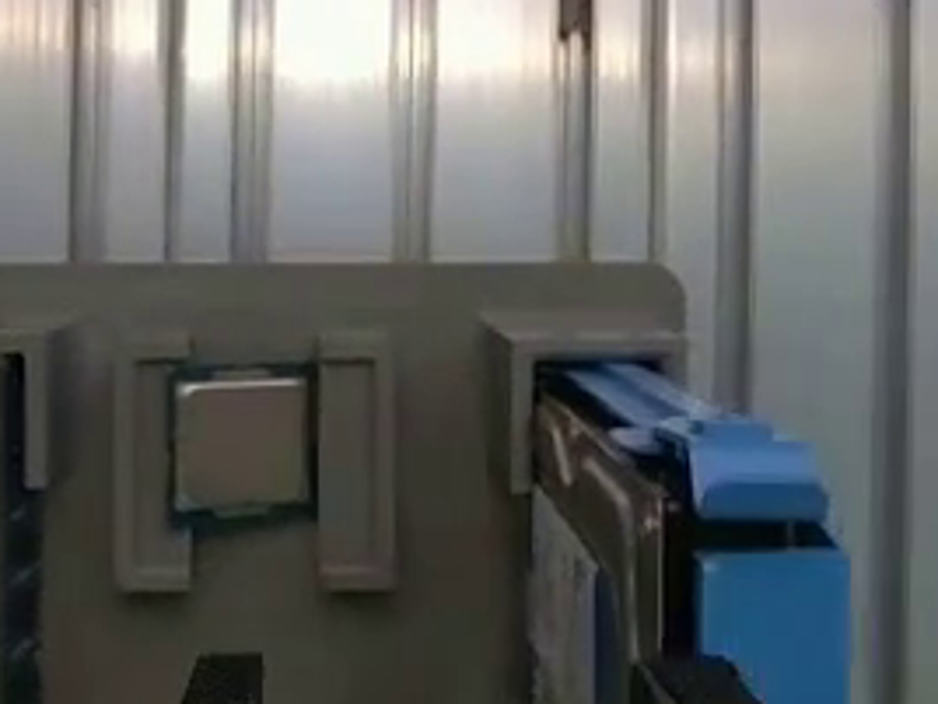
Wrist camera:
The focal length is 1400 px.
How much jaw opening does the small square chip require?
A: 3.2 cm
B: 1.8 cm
A
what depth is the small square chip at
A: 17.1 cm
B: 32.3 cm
B
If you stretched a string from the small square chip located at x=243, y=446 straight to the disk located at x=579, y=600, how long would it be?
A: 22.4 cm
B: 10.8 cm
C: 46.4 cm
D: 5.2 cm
B
